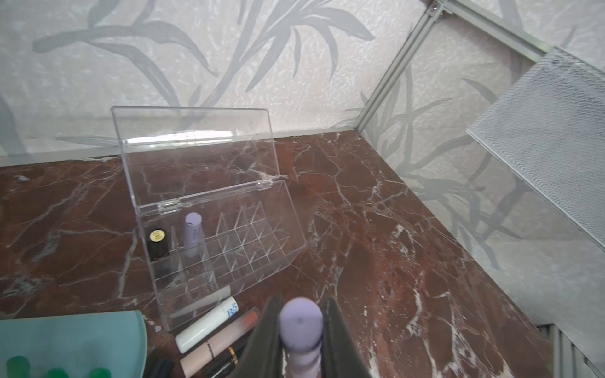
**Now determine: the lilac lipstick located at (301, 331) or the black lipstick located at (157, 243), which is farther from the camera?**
black lipstick

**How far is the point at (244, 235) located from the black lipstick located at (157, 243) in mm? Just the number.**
137

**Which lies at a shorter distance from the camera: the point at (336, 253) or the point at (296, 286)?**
point at (296, 286)

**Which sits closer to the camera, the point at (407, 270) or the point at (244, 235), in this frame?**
point at (244, 235)

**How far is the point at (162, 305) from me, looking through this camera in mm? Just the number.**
250

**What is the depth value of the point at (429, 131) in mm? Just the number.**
650

